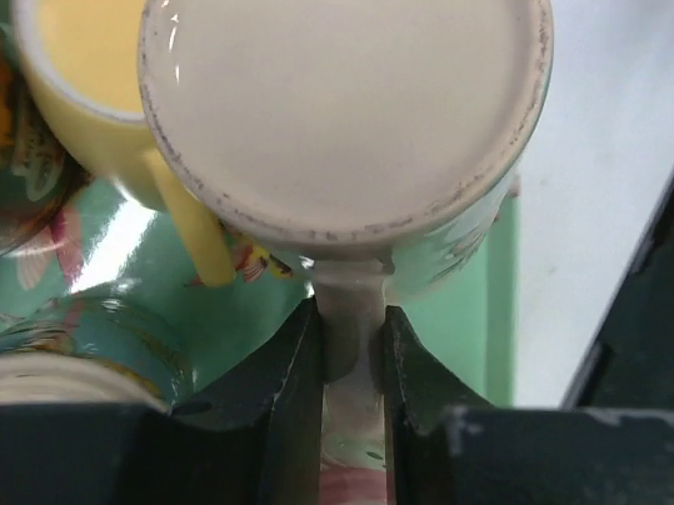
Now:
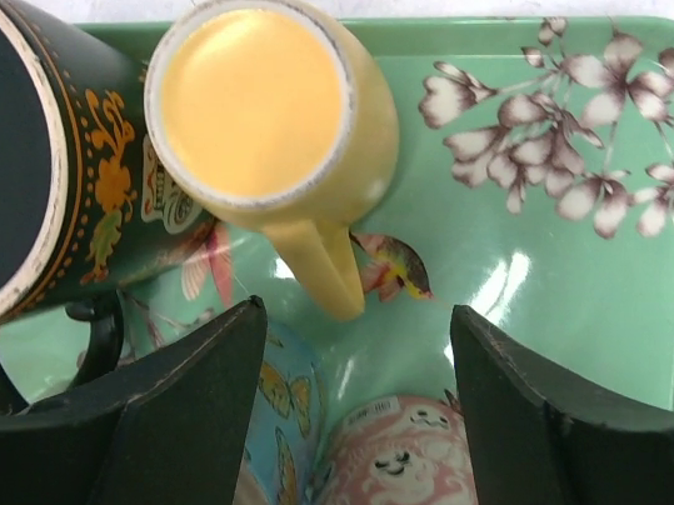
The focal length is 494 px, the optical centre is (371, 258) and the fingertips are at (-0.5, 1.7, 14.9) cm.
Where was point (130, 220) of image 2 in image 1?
[4, 168]
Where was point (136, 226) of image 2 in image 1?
[6, 179]
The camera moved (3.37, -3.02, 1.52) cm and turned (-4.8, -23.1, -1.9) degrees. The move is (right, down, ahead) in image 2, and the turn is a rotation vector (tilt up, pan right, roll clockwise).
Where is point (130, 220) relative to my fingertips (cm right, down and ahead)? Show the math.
Same point in image 1: (4, 168)
Lens distortion: small
Without the rotation = (4, 168) rotated by (4.8, 23.1, 1.9) degrees = (252, 137)
Disparity in x = 252 - 130 = 122 px
Pixels from centre = 252 - 371 = -119 px
Depth = (focal length * move right - pixels from centre * move ahead) / disparity = (494 * 3.37 - (-119) * 1.52) / 122 = (1664.78 - (-180.88)) / 122 = 1845.66 / 122 = 15.1 cm
Right of the camera = (x - centre x) * depth / focal length = (130 - 371) * 15.1 / 494 = -7.4 cm
Down from the camera = (y - centre y) * depth / focal length = (220 - 258) * 15.1 / 494 = -1.2 cm
Offset = (right, down, depth) - fingertips = (-7.4, -1.2, 15.1) - (-0.5, 1.7, 14.9) = (-6.9, -2.9, 0.2) cm
If I closed now, would that point be between the fingertips? no
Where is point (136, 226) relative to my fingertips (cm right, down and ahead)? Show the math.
Same point in image 1: (6, 179)
Lens distortion: small
Without the rotation = (6, 179) rotated by (4.8, 23.1, 1.9) degrees = (253, 146)
Disparity in x = 253 - 136 = 117 px
Pixels from centre = 253 - 371 = -118 px
Depth = (focal length * move right - pixels from centre * move ahead) / disparity = (494 * 3.37 - (-118) * 1.52) / 117 = (1664.78 - (-179.36)) / 117 = 1844.14 / 117 = 15.8 cm
Right of the camera = (x - centre x) * depth / focal length = (136 - 371) * 15.8 / 494 = -7.5 cm
Down from the camera = (y - centre y) * depth / focal length = (226 - 258) * 15.8 / 494 = -1.0 cm
Offset = (right, down, depth) - fingertips = (-7.5, -1.0, 15.8) - (-0.5, 1.7, 14.9) = (-7.0, -2.7, 0.9) cm
If I closed now, would that point be between the fingertips? no
